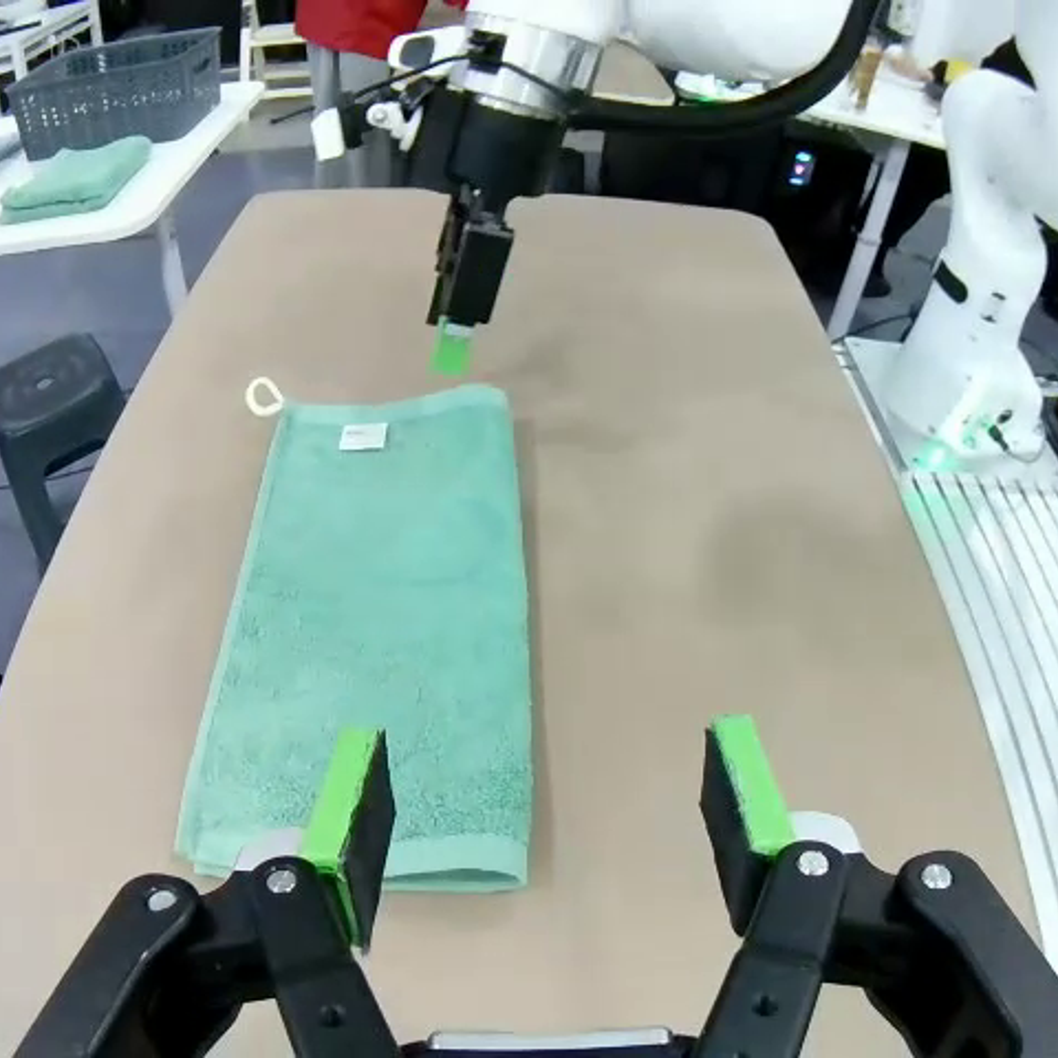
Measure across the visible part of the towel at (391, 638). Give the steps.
Real size ≈ 17.5 cm
Opposite edges: (225, 638), (527, 638)
Size in pixels = 527 - 225 = 302 px
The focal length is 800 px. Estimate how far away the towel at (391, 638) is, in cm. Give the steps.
Depth = focal length * real size / size in pixels = 800 * 17.5 / 302 = 46.4 cm
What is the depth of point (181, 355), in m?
0.615
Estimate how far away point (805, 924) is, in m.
0.087
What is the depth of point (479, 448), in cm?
54.5
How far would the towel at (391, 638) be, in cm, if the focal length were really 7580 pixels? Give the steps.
Depth = focal length * real size / size in pixels = 7580 * 17.5 / 302 = 439.2 cm
